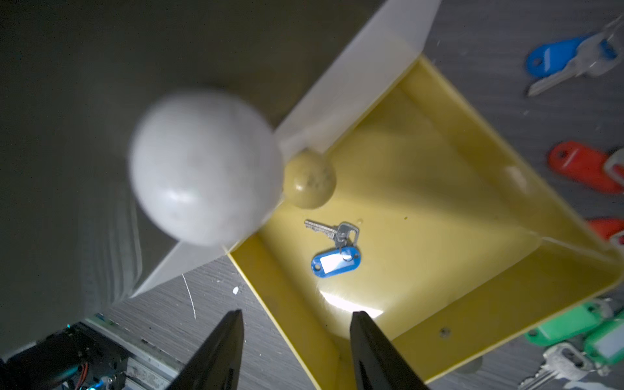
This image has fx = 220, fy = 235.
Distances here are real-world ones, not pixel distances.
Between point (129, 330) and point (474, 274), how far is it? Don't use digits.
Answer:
seventeen inches
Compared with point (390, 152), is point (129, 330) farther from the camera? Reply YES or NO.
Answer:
YES
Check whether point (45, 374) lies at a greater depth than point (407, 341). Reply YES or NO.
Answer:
YES
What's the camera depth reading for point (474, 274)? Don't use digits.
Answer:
seven inches
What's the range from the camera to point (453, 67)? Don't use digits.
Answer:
seven inches
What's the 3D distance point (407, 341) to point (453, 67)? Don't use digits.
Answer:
nine inches
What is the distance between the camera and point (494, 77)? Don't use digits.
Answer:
seven inches
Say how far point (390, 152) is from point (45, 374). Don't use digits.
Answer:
twenty inches
